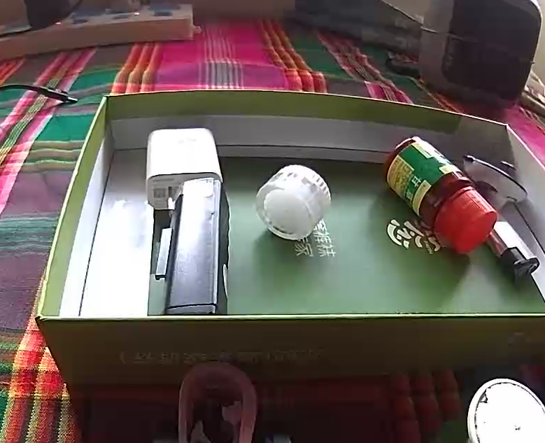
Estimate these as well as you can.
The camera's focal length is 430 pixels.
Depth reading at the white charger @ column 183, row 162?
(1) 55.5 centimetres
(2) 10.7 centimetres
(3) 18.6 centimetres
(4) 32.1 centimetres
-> 3
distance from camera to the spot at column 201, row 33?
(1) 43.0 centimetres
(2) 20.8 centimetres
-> 1
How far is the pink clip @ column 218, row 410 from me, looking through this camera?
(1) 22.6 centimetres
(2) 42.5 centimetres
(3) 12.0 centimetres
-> 3
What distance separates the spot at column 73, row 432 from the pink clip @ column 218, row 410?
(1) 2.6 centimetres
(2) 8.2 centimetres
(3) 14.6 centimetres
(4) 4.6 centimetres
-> 4
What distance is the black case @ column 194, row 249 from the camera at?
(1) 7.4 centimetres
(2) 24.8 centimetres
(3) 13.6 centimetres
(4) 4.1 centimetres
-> 3
